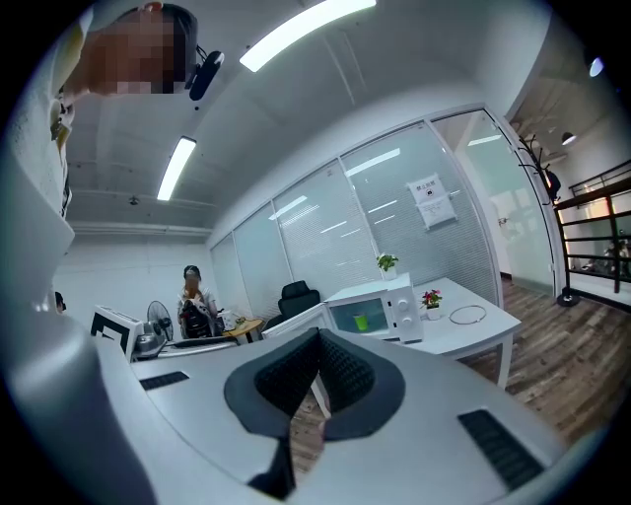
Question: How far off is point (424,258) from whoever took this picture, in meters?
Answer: The depth is 1.264 m.

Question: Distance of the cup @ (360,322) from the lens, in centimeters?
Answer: Looks like 73.0 cm.

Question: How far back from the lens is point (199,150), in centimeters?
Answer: About 199.4 cm.

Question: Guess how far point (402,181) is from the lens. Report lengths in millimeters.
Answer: Roughly 1336 mm from the viewpoint.

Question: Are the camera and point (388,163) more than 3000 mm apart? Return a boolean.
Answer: False

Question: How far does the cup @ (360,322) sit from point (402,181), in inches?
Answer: That's roughly 56.0 in.

